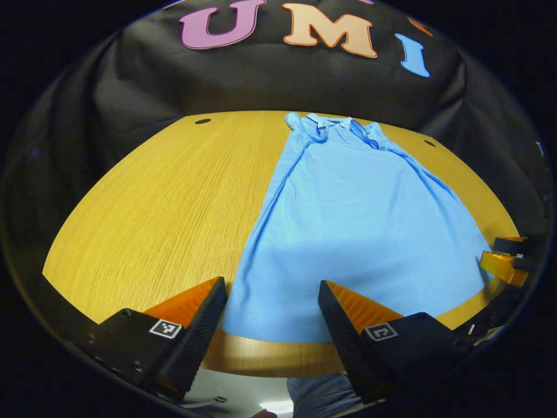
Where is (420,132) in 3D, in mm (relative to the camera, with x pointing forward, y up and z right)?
(596, 405, 656)

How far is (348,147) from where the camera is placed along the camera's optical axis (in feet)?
1.155

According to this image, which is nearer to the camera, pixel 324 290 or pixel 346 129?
pixel 324 290

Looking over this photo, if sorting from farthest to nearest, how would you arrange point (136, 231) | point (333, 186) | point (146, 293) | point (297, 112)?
point (297, 112), point (333, 186), point (136, 231), point (146, 293)

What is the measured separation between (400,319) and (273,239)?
14.1 cm

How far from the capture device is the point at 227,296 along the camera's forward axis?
141mm

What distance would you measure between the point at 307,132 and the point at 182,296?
41.4 cm

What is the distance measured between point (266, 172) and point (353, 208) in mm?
140

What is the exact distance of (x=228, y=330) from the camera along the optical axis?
0.381 feet

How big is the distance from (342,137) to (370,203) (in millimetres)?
247

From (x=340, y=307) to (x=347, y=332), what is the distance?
0.022 metres

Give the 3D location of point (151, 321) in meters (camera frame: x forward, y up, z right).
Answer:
(0.061, -0.065, -0.065)

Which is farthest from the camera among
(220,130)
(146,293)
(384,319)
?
(220,130)

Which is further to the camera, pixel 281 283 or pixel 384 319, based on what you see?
pixel 281 283

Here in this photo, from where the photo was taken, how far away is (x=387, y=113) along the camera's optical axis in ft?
1.828

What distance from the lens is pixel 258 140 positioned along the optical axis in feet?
1.207

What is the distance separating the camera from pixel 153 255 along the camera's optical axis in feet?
0.524

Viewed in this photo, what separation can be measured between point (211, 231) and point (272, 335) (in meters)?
0.133

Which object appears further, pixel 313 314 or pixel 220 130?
pixel 220 130

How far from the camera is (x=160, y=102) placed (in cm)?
49.1

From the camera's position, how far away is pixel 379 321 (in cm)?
7.6

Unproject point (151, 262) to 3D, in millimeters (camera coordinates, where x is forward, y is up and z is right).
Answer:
(154, -63, -133)

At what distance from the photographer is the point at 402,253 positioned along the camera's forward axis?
168 millimetres
